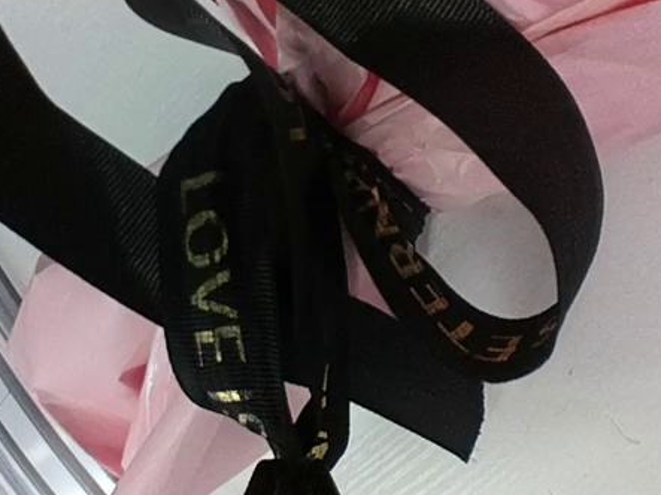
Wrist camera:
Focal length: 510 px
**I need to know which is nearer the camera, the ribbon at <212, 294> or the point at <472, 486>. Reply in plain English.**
It's the ribbon at <212, 294>.

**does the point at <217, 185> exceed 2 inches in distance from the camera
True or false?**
true

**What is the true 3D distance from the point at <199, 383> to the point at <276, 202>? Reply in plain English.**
approx 1.3 inches

